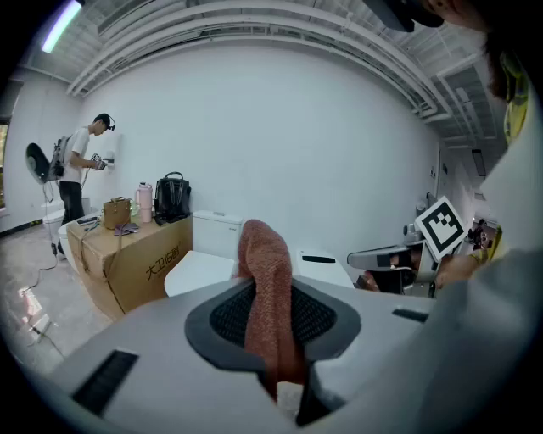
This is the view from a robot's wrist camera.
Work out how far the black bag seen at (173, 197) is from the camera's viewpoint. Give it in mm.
775 millimeters.
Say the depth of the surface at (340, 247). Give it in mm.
1151 millimeters.
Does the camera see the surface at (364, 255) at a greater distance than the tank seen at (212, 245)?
No.
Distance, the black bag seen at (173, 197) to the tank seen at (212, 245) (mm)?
445 millimeters.
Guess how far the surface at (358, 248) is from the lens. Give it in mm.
1169 millimeters.
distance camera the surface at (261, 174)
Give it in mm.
1000 millimeters.
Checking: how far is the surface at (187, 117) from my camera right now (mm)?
846 millimeters.
